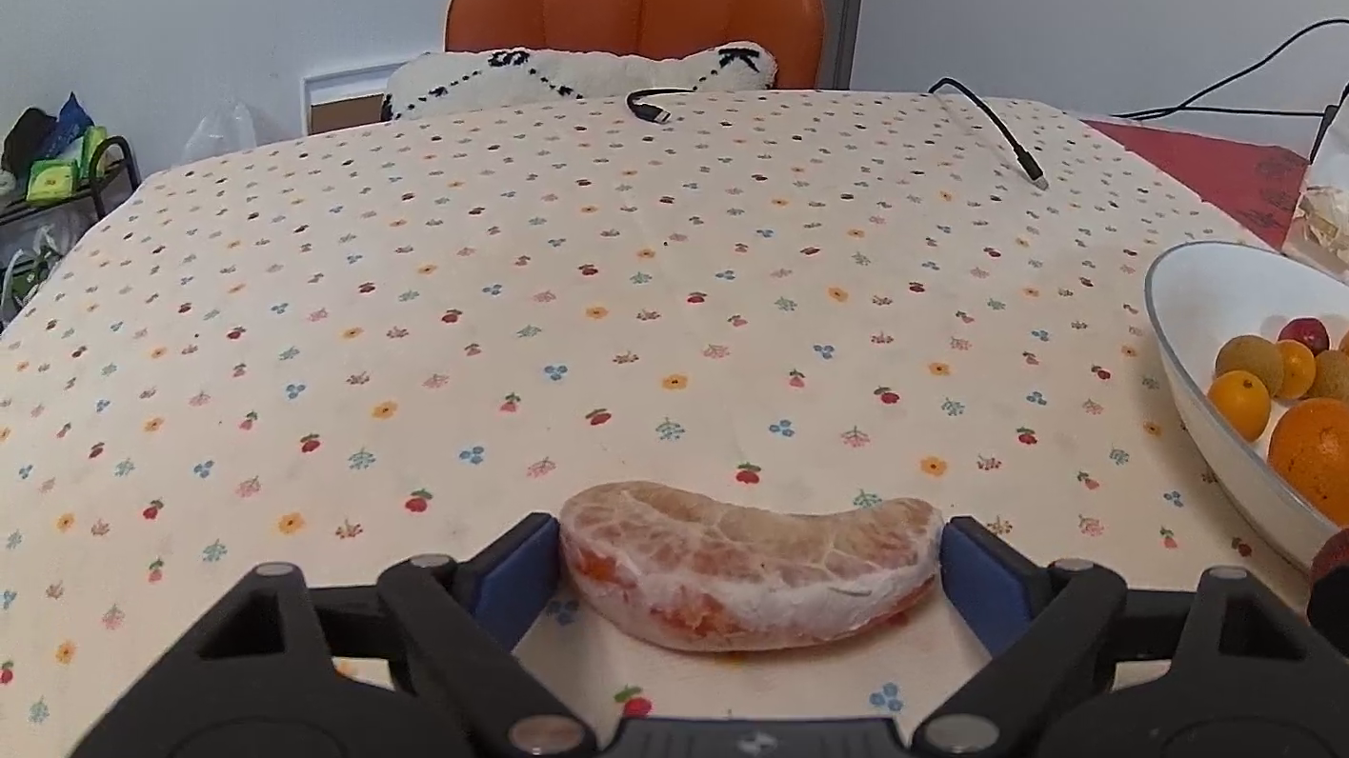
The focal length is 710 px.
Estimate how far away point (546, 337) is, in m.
0.230
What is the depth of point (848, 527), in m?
0.142
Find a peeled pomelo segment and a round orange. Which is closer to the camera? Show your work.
Peeled pomelo segment: at (691, 571), depth ≈ 13.0 cm
Round orange: at (1325, 451), depth ≈ 15.7 cm
Compare the depths: 13.0 < 15.7
Closer: peeled pomelo segment
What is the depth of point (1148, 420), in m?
0.222
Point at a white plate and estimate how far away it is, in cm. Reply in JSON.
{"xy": [1203, 292], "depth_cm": 24.6}
